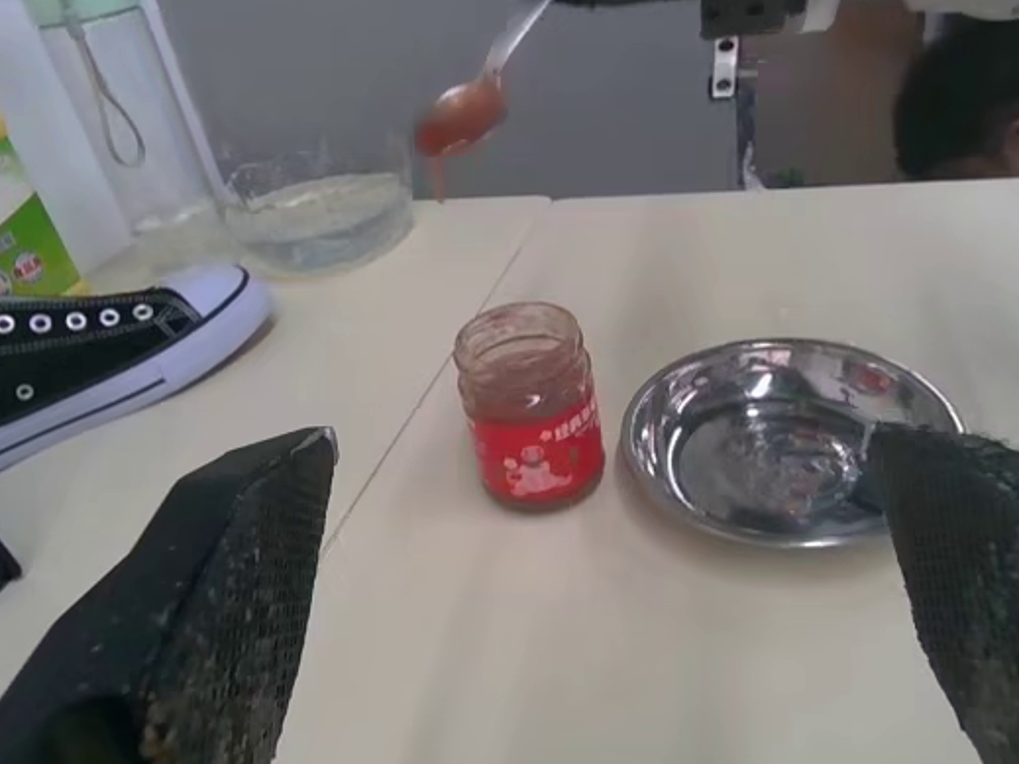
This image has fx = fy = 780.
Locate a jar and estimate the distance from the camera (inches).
x=529, y=407, 12.4 inches
